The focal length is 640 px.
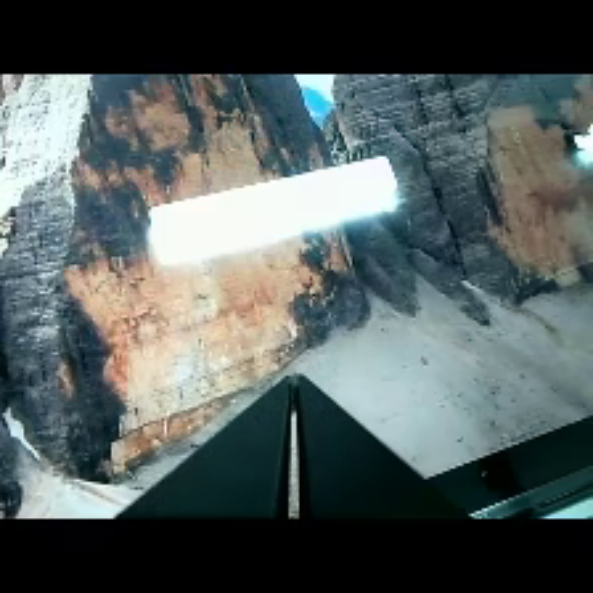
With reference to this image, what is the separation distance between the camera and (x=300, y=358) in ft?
1.743

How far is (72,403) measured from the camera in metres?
0.476

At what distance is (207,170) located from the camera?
54.7cm

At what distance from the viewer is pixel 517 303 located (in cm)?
57.5

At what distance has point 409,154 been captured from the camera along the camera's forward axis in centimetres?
59.3

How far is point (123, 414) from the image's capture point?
0.492 meters

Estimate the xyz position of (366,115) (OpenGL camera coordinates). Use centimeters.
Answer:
(8.3, 17.9, -59.4)

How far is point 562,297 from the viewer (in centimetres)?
58.5

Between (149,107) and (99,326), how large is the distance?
19.4 cm

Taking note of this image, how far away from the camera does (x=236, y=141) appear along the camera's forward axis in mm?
560

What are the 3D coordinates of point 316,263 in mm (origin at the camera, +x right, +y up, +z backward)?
(33, 37, -553)

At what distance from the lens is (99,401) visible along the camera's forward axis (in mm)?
485

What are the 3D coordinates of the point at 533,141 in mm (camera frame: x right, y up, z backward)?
(249, 160, -619)

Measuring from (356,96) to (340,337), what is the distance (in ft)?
0.758

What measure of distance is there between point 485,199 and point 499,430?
212 mm

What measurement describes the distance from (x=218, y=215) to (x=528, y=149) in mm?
311

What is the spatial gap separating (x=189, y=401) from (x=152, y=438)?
0.040m

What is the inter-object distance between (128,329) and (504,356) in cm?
32.4
